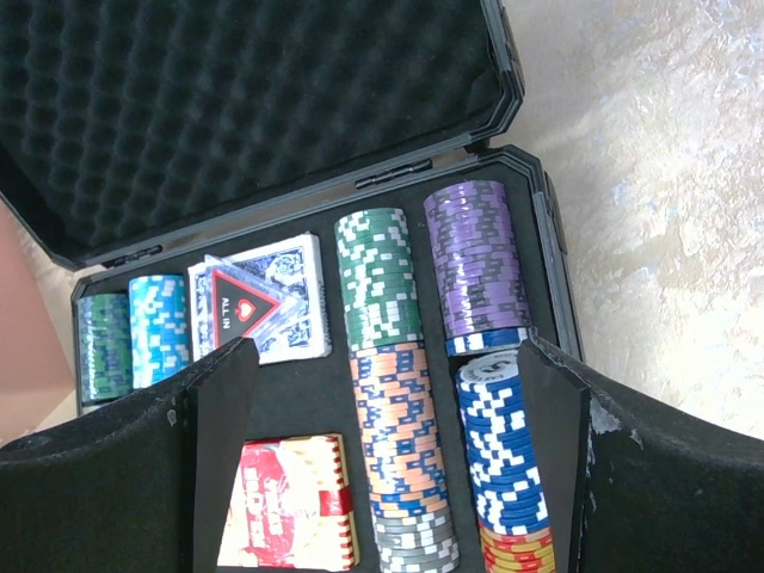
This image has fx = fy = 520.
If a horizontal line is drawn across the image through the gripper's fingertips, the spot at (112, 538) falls below it.
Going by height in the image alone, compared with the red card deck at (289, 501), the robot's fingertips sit higher.
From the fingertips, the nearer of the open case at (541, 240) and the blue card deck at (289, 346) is the open case.
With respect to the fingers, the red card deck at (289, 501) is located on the left.
